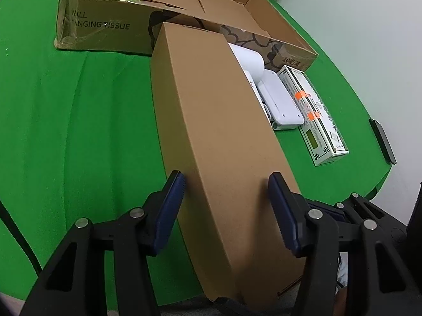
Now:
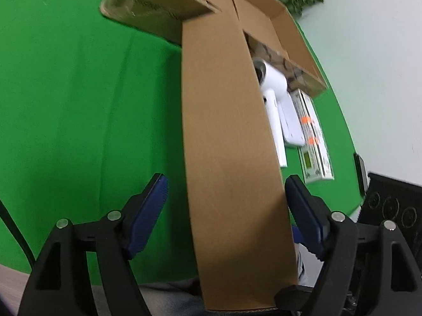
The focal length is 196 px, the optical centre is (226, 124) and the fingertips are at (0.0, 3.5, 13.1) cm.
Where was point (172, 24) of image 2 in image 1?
[120, 35]
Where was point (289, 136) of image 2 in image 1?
[280, 117]
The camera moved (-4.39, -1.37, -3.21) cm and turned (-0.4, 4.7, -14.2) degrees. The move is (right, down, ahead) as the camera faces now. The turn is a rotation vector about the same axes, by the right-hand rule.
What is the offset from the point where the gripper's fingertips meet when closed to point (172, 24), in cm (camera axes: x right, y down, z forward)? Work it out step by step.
In image 1: (120, 35)
Lens distortion: too large to triangulate
Depth by eye ≈ 20.7 cm
Right of the camera ≈ -6.5 cm
Down from the camera ≈ -12.0 cm
From the fingertips = (right, down, depth) - fingertips = (-6.5, -12.0, 20.7) - (0.0, 3.5, 13.1) = (-6.5, -15.5, 7.6) cm
Would closing now pinch that exact spot? no
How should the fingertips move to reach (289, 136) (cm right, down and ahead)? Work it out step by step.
In image 1: (280, 117)
Lens distortion: small
Without the rotation = (280, 117) rotated by (0.4, -4.7, 14.2) degrees = (263, 127)
Disparity in x = 263 - 289 = -26 px
Pixels from centre = 263 - 226 = 37 px
Depth = (focal length · move right - pixels from centre · move ahead) / disparity = (196 · (-4.39) - 37 · (-3.21)) / (-26) = (-860.44 - (-118.77)) / (-26) = -741.67 / (-26) = 28.5 cm
Right of the camera ≈ 9.4 cm
Down from the camera ≈ 1.8 cm
From the fingertips = (right, down, depth) - fingertips = (9.4, 1.8, 28.5) - (0.0, 3.5, 13.1) = (9.4, -1.7, 15.4) cm
Would closing now pinch that exact spot? no
